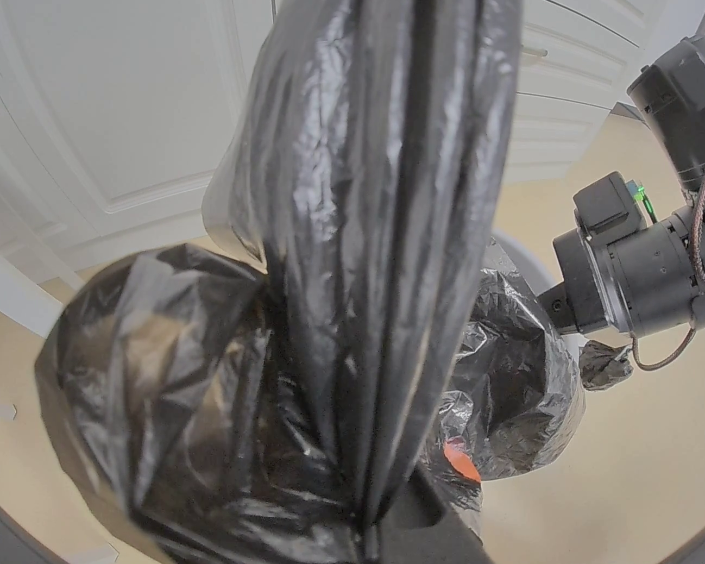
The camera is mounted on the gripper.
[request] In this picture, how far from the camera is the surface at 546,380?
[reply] 4.2 in.
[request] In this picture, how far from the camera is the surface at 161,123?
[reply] 12.7 in.
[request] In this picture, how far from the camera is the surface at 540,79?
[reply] 15.8 in.
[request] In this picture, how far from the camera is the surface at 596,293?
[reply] 4.1 in.
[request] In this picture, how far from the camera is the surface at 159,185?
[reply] 16.1 in.
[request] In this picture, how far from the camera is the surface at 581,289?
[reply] 4.3 in.
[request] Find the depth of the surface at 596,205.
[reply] 5.2 in.
